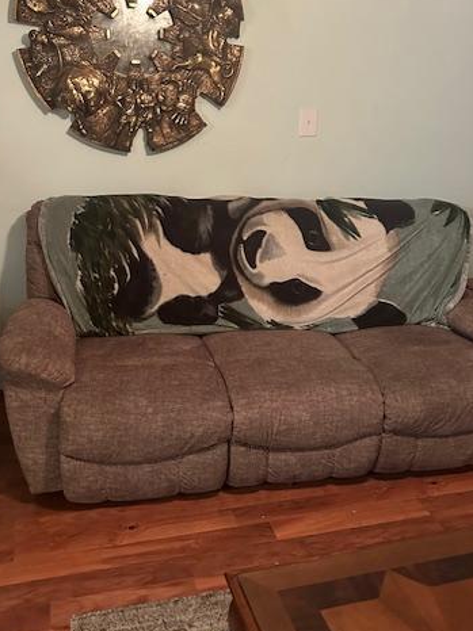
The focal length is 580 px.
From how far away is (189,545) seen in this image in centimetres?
185

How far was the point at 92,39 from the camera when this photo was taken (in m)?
2.26

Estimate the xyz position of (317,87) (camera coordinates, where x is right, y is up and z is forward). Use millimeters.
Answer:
(374, 1051, 2619)

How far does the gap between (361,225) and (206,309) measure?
0.78 metres

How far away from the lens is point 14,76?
224 centimetres

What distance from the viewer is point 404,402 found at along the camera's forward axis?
203 centimetres

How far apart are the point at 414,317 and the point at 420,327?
6 centimetres

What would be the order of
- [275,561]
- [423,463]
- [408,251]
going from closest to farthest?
1. [275,561]
2. [423,463]
3. [408,251]

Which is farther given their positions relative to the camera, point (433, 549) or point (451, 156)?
point (451, 156)

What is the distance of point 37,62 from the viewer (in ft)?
7.27

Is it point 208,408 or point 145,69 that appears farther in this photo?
point 145,69

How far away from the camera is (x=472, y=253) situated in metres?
3.12

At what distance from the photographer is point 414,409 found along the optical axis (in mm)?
2036

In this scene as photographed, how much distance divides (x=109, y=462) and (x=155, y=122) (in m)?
1.42

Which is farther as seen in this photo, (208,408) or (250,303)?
(250,303)

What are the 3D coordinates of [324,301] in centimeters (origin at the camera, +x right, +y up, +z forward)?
(37, 6, 248)

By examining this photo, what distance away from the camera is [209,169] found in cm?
260

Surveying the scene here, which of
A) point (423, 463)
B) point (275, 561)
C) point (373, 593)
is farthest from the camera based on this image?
point (423, 463)

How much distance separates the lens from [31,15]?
85.5 inches

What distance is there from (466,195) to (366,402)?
1558mm

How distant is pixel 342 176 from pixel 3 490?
6.53 ft

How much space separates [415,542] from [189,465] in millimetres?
827

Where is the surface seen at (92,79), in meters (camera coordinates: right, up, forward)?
(-0.59, 0.97, 2.29)
